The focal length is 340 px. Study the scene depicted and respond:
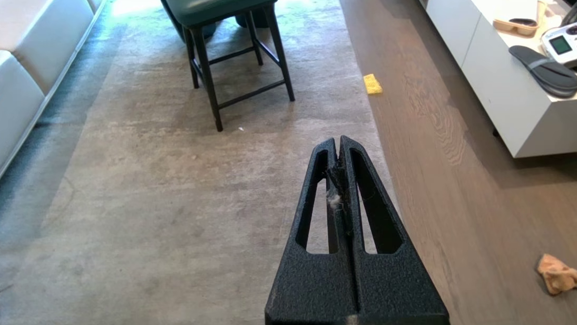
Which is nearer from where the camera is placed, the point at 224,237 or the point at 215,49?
the point at 224,237

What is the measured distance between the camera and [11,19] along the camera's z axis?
166.6 cm

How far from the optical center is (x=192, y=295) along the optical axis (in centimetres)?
117.5

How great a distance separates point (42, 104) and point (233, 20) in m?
1.179

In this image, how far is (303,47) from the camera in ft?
6.684

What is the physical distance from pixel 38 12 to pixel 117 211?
1084mm

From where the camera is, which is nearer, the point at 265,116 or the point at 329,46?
the point at 265,116

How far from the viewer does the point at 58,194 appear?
149.0cm

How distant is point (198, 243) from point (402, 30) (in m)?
1.734

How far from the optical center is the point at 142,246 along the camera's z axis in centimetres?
130.4

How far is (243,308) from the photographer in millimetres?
1132

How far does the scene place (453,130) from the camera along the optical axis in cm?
154.2

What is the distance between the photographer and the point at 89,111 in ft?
5.949

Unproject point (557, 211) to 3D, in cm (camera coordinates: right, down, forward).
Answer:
(103.5, 19.0, 123.9)

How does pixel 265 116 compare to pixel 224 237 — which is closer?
pixel 224 237

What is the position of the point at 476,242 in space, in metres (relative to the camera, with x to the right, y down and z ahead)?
(0.687, 0.293, 1.195)

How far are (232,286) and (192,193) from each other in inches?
17.51

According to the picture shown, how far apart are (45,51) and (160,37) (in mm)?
679

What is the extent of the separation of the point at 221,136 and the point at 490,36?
1.250 metres

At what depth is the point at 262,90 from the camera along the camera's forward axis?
1.616 m

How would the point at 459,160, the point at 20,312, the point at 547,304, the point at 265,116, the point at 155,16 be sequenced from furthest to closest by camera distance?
the point at 155,16
the point at 265,116
the point at 459,160
the point at 20,312
the point at 547,304

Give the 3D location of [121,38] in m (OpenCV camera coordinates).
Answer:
(-1.068, -0.791, 2.244)

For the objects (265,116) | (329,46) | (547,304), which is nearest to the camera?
(547,304)
